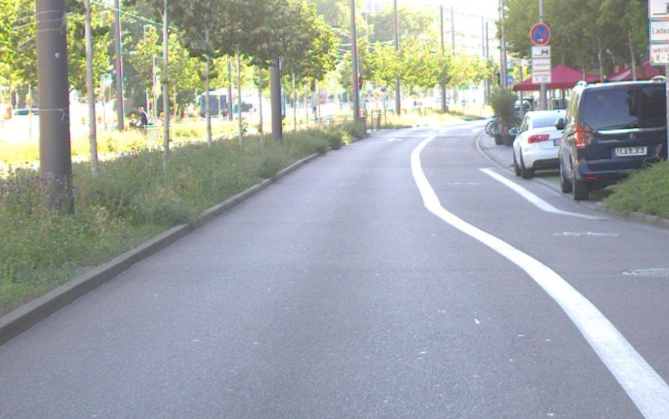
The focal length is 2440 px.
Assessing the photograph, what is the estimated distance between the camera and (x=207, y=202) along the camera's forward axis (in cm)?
3617

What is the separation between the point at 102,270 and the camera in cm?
2248

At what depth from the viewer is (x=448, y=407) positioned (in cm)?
1267

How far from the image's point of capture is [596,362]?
14.8 m

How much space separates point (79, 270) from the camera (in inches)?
877

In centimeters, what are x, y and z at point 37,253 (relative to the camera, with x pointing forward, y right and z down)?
(2082, -253, 37)

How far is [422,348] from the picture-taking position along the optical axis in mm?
15782

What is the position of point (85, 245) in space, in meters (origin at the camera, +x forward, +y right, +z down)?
(23.05, -2.34, 0.33)

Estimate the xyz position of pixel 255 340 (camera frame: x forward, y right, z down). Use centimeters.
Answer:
(1626, -52, 86)

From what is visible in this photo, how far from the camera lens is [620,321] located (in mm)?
17450

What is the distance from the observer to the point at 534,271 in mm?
23102

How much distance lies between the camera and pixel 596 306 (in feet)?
61.5

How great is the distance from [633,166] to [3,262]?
20810mm
